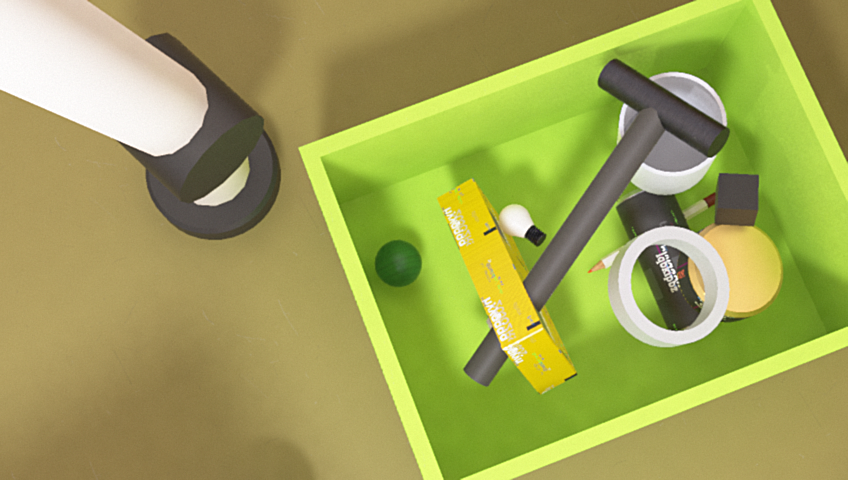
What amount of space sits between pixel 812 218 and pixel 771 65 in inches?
5.41

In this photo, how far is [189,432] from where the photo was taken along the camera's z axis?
110.1cm

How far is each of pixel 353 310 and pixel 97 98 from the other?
424 millimetres

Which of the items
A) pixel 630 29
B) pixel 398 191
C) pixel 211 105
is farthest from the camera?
pixel 398 191

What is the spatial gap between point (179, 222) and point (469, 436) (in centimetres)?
32.2

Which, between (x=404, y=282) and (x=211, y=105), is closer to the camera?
(x=211, y=105)

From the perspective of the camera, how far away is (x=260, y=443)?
3.606 ft

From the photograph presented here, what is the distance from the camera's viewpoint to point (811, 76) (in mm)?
1169

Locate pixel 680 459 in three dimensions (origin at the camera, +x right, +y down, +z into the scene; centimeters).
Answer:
(22.8, 19.5, 109.5)

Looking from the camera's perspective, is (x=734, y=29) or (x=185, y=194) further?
(x=734, y=29)

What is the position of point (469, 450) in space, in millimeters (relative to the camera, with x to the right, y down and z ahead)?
(40, 187, 1094)

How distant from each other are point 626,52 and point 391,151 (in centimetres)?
21.2

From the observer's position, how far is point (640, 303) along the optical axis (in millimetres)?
1121

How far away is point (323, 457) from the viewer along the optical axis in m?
1.097

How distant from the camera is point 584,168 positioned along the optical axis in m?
1.148

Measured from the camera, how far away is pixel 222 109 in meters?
0.933

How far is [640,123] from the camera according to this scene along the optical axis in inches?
37.72
